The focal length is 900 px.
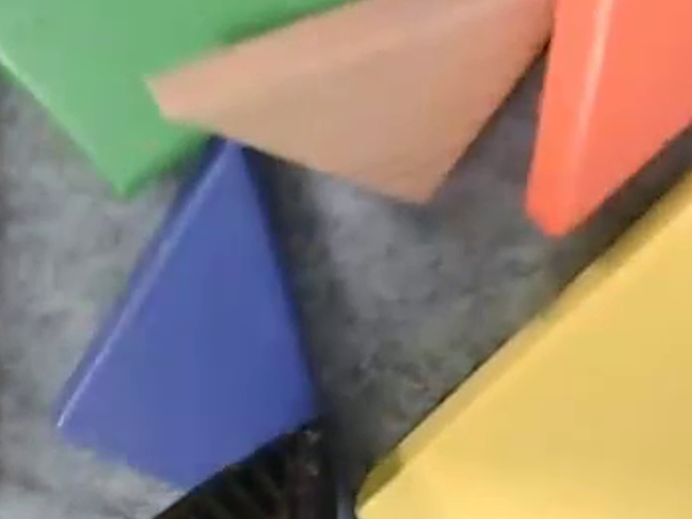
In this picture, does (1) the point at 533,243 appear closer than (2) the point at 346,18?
No

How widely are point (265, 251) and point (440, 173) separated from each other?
2.3 centimetres

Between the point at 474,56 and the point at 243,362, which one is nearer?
the point at 474,56

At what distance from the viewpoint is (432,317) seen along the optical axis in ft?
0.39

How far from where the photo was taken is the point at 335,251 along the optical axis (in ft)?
0.38

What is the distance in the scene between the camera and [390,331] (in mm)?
121

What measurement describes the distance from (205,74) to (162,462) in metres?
0.06

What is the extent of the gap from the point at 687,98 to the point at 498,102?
0.065ft

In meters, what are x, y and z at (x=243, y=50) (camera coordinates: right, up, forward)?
(-0.010, 0.021, 0.091)

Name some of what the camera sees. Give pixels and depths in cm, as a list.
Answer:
- yellow triangle [621, 426]: 11.5 cm

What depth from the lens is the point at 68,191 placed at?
11.5 centimetres

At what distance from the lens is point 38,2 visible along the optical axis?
0.10 m

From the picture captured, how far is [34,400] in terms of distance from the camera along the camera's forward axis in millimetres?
130

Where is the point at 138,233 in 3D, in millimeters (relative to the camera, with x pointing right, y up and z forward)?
(-27, 3, 117)

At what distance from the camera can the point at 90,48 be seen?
99 millimetres

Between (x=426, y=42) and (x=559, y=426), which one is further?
(x=559, y=426)

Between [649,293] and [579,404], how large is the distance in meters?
0.02

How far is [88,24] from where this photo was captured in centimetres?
9.8
